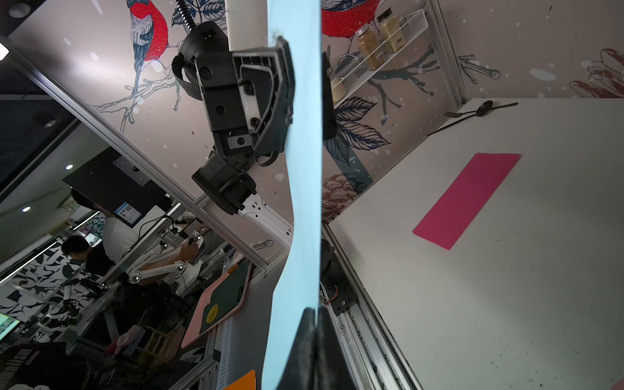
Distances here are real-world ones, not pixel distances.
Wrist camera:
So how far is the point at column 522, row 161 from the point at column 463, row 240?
Approximately 247 millimeters.

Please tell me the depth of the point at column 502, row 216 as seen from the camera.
Approximately 471 millimeters.

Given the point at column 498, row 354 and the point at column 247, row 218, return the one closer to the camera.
The point at column 498, row 354.

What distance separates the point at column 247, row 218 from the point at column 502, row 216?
Approximately 561 millimeters.

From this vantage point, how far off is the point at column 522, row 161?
Approximately 530 millimeters.

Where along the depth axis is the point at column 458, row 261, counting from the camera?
Approximately 467 millimeters.

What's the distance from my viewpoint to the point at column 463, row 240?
Approximately 488 millimeters.

